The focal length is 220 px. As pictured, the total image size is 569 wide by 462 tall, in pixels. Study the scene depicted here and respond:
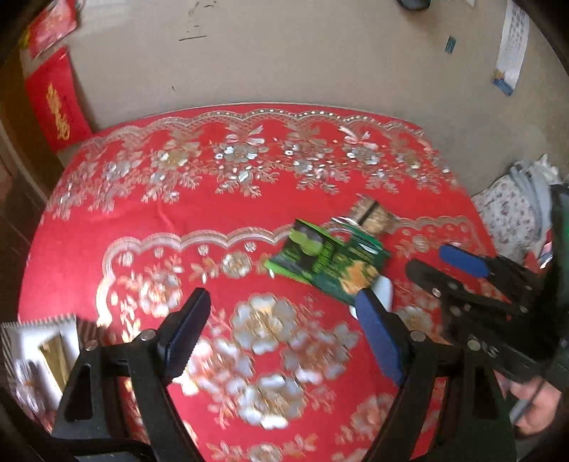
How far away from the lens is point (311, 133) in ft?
1.136

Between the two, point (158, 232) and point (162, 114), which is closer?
point (158, 232)

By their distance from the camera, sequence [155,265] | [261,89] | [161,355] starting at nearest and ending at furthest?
[161,355] → [155,265] → [261,89]

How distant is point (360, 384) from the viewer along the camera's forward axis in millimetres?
162

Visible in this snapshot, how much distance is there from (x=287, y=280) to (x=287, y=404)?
0.122m

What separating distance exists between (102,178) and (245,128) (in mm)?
257

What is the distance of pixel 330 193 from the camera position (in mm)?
277

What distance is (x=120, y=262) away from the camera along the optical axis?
0.197 m

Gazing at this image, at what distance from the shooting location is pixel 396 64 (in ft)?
1.054

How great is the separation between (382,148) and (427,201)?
13.1 cm

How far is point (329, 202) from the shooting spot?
0.882 feet

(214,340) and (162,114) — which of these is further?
(162,114)

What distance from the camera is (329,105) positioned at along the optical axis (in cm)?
41.7

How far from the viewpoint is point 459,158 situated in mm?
576

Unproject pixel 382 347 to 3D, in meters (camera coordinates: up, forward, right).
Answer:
(-0.047, 0.076, 0.042)

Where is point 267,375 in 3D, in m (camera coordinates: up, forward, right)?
(-0.124, 0.163, -0.013)

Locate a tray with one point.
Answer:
[36,354]

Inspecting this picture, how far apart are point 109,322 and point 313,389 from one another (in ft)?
0.702
